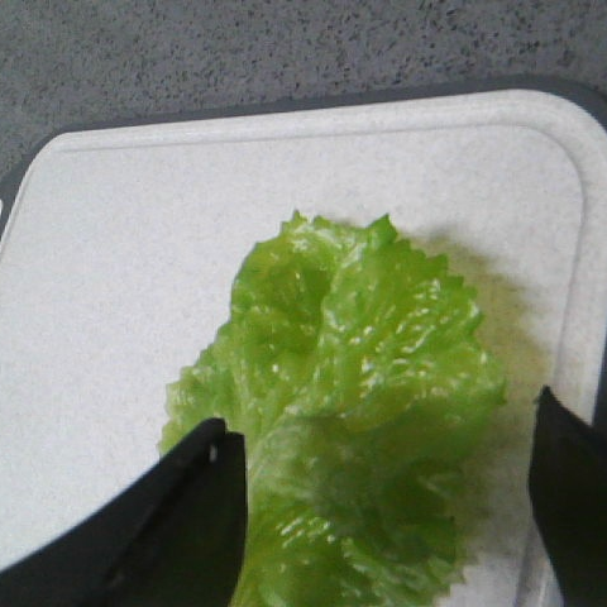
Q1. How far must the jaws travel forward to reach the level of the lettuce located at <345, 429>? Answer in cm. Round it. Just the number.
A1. 3

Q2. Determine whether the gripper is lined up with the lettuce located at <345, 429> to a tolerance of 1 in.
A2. yes

